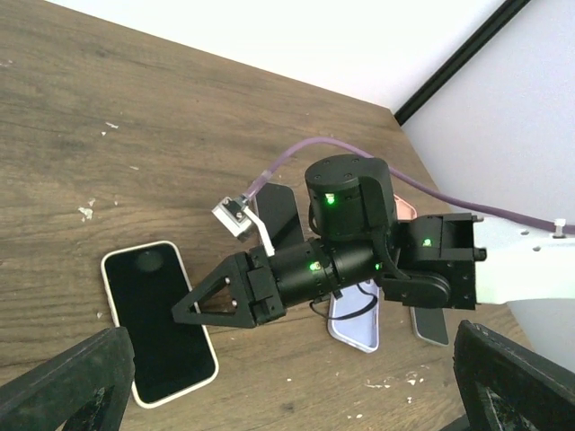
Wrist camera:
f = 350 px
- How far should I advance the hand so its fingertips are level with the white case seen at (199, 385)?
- Still 6.2 in.
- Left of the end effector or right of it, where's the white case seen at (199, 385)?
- Going by the photo, left.
